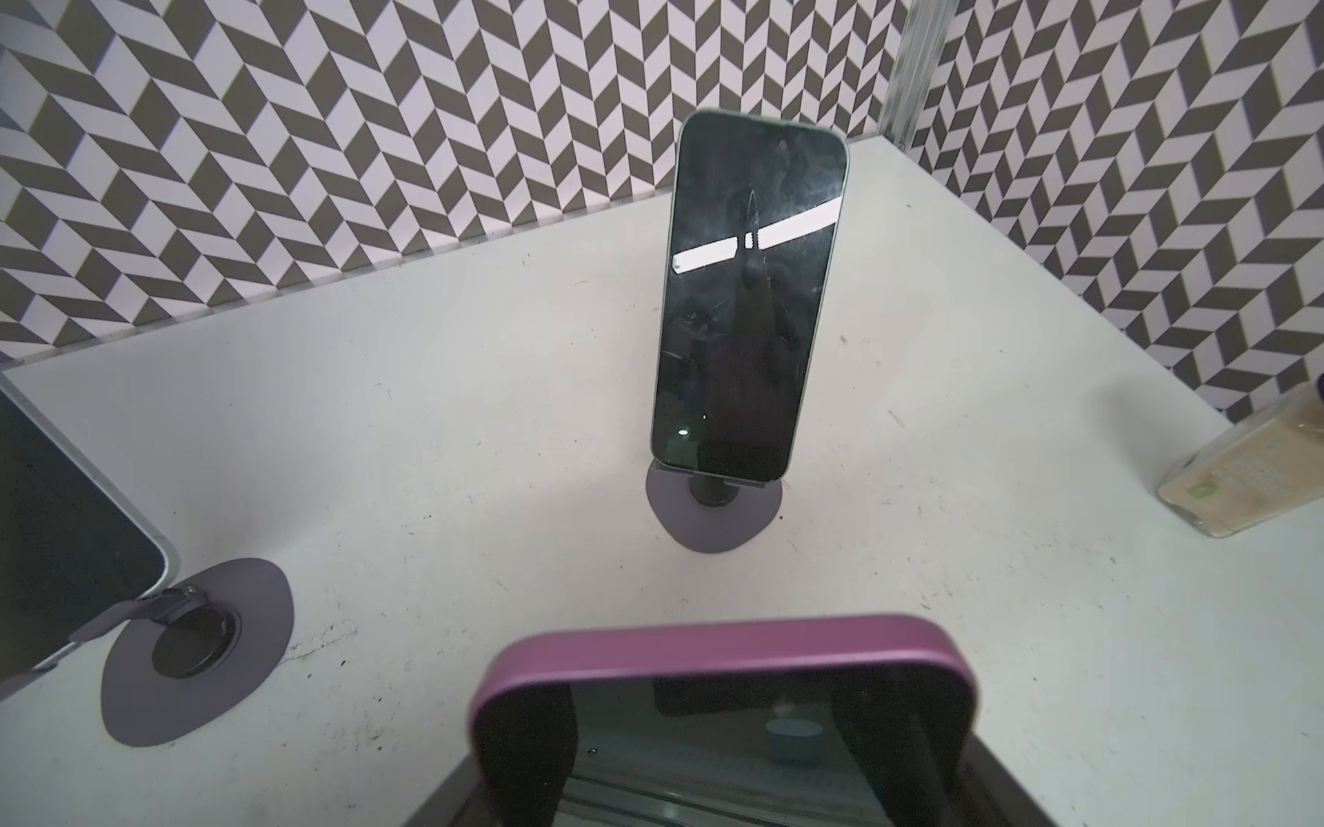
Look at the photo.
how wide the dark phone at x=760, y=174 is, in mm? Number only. 69
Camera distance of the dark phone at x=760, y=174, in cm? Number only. 19.0
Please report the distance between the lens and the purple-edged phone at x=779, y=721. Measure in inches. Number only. 2.6
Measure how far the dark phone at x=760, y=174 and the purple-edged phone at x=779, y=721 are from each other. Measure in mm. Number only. 189
